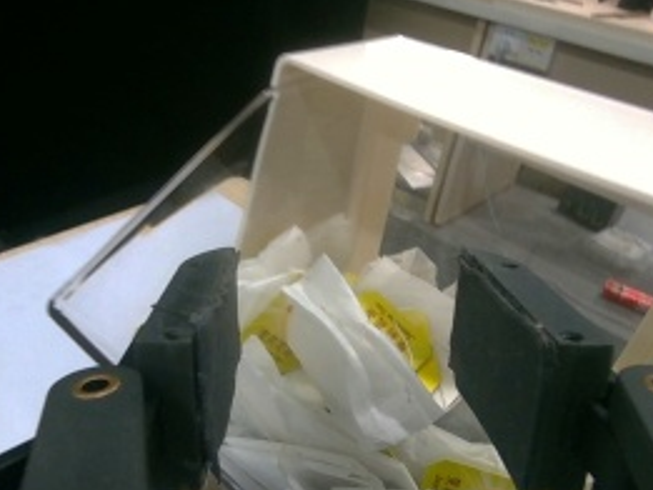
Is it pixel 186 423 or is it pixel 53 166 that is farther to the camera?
pixel 53 166

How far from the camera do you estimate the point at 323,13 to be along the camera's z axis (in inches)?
52.37

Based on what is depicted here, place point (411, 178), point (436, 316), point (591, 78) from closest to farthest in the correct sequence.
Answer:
point (436, 316), point (411, 178), point (591, 78)

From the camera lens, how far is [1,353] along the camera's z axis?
37.0cm

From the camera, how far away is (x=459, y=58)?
193 millimetres

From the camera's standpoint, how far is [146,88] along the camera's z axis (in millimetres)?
1151

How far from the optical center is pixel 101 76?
1068 mm

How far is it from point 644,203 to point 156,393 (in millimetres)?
105

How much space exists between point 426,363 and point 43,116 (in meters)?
1.084

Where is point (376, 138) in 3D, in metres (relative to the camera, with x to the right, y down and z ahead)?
(0.020, -0.042, 0.219)

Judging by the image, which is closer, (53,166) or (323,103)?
(323,103)

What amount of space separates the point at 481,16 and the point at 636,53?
386 millimetres

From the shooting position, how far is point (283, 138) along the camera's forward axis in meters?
0.184

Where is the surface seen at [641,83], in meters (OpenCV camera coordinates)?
(0.722, -0.371, 1.288)

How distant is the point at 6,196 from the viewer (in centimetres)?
106.5

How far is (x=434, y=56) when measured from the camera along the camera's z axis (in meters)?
0.192

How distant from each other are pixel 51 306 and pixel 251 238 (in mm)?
74

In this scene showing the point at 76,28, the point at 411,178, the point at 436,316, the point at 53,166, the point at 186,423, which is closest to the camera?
the point at 186,423

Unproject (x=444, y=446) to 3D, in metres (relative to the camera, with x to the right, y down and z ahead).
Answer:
(0.029, 0.051, 0.138)

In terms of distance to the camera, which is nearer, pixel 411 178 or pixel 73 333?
pixel 73 333

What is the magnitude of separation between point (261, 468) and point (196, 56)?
119.4 centimetres

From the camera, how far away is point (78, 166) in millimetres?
1143

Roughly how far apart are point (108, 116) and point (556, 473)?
1201 mm
